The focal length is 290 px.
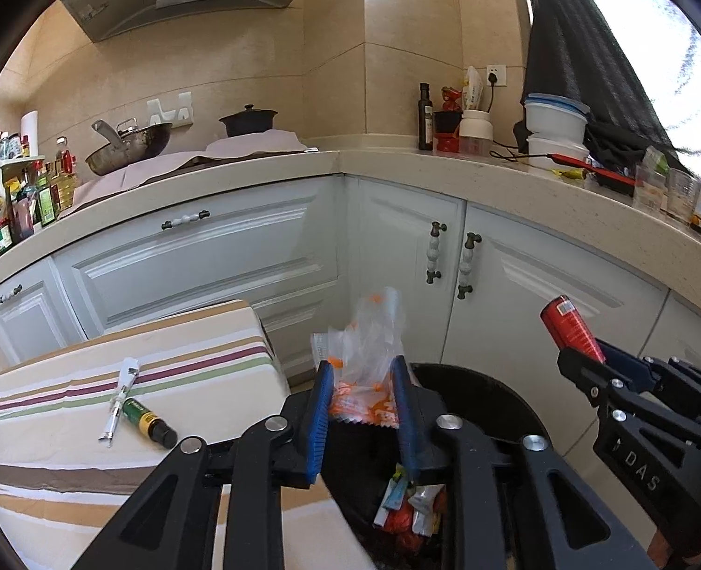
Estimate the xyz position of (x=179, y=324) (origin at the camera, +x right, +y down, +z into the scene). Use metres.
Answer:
(-0.237, 0.051, 0.341)

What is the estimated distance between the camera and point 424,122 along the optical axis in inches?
30.80

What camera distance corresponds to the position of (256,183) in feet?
2.003

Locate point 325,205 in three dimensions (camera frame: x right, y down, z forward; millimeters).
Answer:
(-67, -211, 738)

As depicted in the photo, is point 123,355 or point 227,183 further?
point 227,183

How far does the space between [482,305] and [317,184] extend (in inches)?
19.43

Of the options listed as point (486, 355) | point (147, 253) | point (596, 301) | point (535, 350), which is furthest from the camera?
point (147, 253)

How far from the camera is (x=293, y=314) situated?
0.838 m

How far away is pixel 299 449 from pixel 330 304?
0.826 m

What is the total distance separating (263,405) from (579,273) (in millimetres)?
393

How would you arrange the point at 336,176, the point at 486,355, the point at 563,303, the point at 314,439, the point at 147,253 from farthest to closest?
1. the point at 336,176
2. the point at 147,253
3. the point at 486,355
4. the point at 563,303
5. the point at 314,439

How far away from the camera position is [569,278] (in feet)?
0.971

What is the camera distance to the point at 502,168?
0.315m

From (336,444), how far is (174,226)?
1.811 feet

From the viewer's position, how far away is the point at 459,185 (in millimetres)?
395

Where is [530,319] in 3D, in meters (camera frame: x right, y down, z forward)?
(0.271, 0.050, 0.366)

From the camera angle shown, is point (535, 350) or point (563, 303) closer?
point (563, 303)

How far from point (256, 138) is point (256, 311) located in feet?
1.620

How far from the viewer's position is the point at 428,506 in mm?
287

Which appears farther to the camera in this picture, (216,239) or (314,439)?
(216,239)

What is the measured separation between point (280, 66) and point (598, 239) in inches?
50.38

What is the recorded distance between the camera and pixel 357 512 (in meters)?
0.272

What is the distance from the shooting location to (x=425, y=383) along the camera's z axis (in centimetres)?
35.7
